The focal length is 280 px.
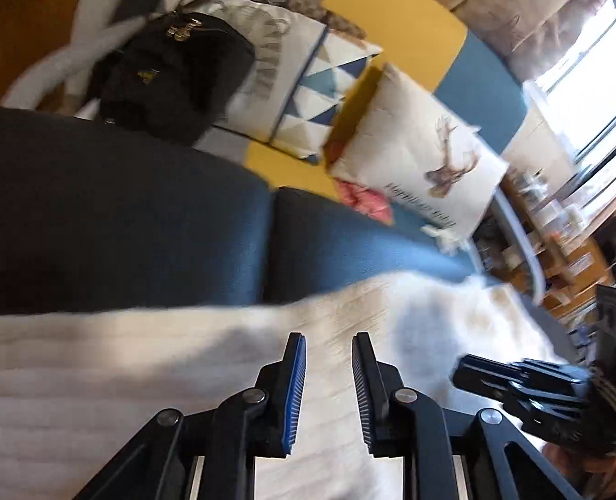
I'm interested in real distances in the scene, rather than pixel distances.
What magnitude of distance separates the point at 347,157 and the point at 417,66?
0.313m

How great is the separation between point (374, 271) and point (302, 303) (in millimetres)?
87

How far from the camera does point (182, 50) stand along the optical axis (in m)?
0.358

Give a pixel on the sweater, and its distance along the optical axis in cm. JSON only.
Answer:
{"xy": [100, 377], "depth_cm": 9.6}

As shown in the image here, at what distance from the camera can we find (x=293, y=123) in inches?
21.23

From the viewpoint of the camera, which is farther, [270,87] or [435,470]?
[270,87]

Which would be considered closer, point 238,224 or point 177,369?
point 177,369

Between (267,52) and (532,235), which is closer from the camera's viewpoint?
(267,52)

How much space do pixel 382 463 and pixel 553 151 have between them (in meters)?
1.616

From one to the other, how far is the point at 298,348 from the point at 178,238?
0.371 ft

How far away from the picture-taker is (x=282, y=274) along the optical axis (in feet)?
0.628

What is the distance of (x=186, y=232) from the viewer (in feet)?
0.574

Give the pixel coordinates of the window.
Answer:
(608, 81)

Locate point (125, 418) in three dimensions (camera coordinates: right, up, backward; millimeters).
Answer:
(-83, -72, -91)

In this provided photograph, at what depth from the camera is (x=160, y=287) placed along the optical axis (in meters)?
0.146

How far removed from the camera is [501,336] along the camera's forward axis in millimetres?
250

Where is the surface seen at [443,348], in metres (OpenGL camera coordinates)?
(0.107, -0.077, -0.197)

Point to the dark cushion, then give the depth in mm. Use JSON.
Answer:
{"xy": [123, 220], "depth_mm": 156}

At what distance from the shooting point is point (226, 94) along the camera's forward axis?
409 millimetres

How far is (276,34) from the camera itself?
42.6cm
